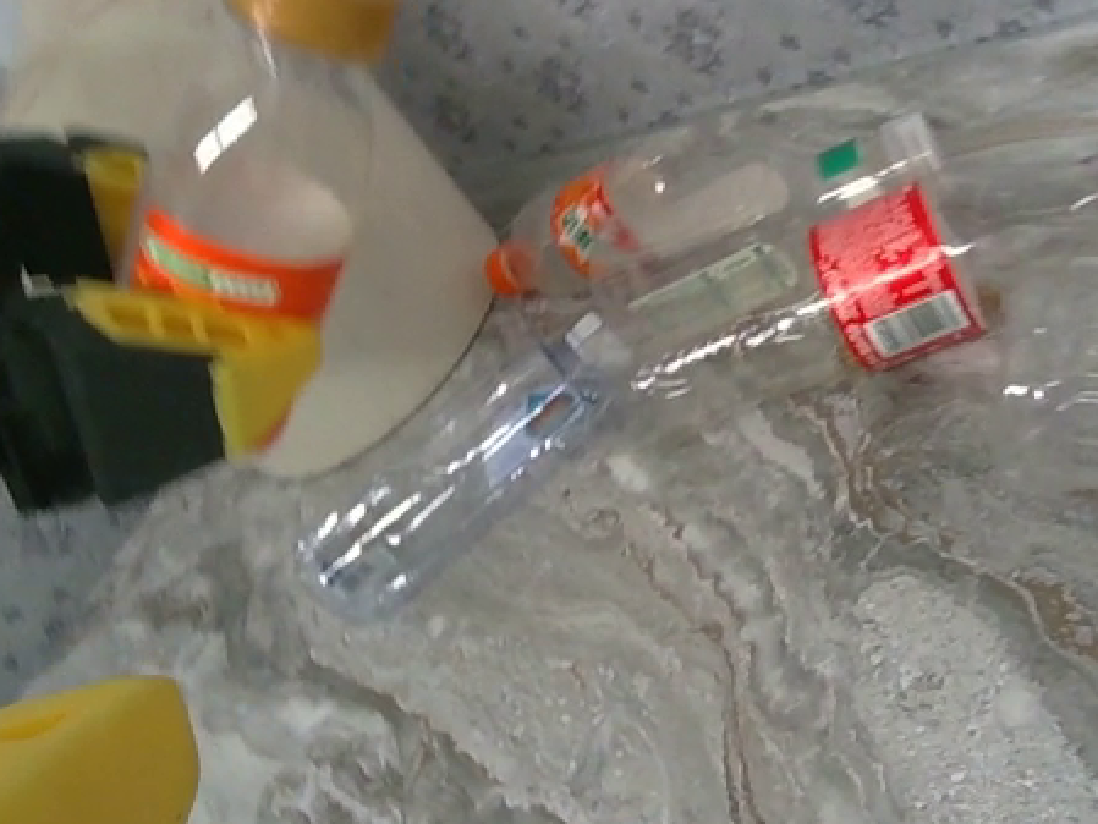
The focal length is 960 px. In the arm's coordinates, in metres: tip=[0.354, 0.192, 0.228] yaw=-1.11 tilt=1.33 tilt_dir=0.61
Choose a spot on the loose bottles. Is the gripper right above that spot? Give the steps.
Loose bottles: at (893, 267)
Spot straight below the gripper: below the image
Gap right in the image ≈ 0.011 m
Gap up in the image ≈ 0.228 m
Image right, in the arm's axes = (cos(yaw), sin(yaw)) = (cos(-1.11), sin(-1.11)) = (0.445, -0.896)
Image up, in the arm's axes = (-sin(yaw), cos(yaw)) = (0.896, 0.445)
Move = gap right * image right + gap up * image up = 0.011 * (0.445, -0.896) + 0.228 * (0.896, 0.445) = (0.209, 0.092) m
Goal = tip + move = (0.354, 0.192) + (0.209, 0.092) = (0.563, 0.284) m
Length of the move = sqrt(0.209^2 + 0.092^2) = 0.228 m
Lined up (within 0.02 m)? 0.228 >= 0.02, so no
